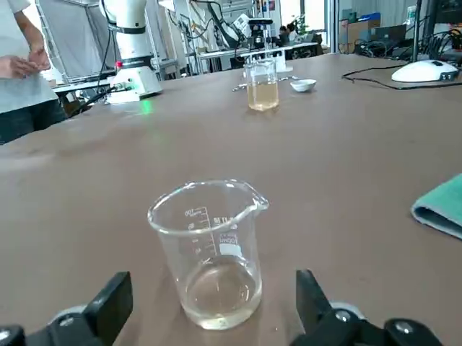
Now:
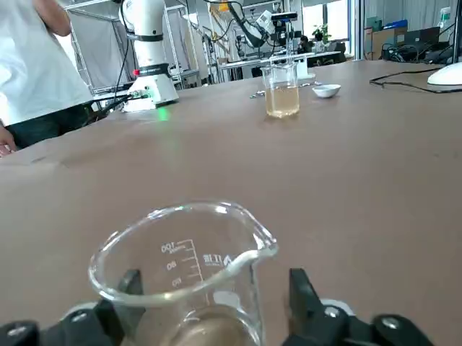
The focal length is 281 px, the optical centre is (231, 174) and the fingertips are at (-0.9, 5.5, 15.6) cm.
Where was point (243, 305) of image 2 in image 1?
[243, 252]
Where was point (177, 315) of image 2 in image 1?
[197, 258]
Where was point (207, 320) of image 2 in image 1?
[218, 265]
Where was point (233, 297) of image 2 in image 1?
[236, 248]
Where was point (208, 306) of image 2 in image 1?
[216, 256]
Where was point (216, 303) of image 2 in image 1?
[222, 254]
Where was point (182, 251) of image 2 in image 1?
[199, 215]
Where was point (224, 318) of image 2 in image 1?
[229, 264]
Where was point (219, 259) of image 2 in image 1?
[225, 220]
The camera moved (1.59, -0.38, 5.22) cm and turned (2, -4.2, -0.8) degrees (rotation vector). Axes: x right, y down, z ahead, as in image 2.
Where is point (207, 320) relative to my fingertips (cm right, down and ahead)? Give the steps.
In image 1: (218, 265)
Lens distortion: small
Without the rotation = (218, 265) rotated by (-2, 4.2, 0.8) degrees = (237, 276)
Disparity in y = 276 - 320 = -44 px
Pixels from centre = 276 - 174 = 102 px
Depth = (focal length × move down - pixels from centre × move ahead) / disparity = (281 × (-0.38) - 102 × 5.22) / (-44) = (-106.78 - 532.44) / (-44) = -639.22 / (-44) = 14.5 cm
Right of the camera = (x - centre x) × depth / focal length = (207 - 231) × 14.5 / 281 = -1.2 cm
Down from the camera = (y - centre y) × depth / focal length = (320 - 174) × 14.5 / 281 = 7.5 cm
Offset = (right, down, depth) - fingertips = (-1.2, 7.5, 14.5) - (-0.9, 5.5, 15.6) = (-0.3, 2.0, -1.1) cm
Between the fingers? no
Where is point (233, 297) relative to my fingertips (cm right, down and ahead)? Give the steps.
In image 1: (236, 248)
Lens distortion: small
Without the rotation = (236, 248) rotated by (-2, 4.2, 0.8) degrees = (256, 259)
Disparity in y = 259 - 297 = -38 px
Pixels from centre = 259 - 174 = 85 px
Depth = (focal length × move down - pixels from centre × move ahead) / disparity = (281 × (-0.38) - 85 × 5.22) / (-38) = (-106.78 - 443.7) / (-38) = -550.48 / (-38) = 14.5 cm
Right of the camera = (x - centre x) × depth / focal length = (233 - 231) × 14.5 / 281 = 0.1 cm
Down from the camera = (y - centre y) × depth / focal length = (297 - 174) × 14.5 / 281 = 6.3 cm
Offset = (right, down, depth) - fingertips = (0.1, 6.3, 14.5) - (-0.9, 5.5, 15.6) = (1.0, 0.8, -1.1) cm
Between the fingers? yes
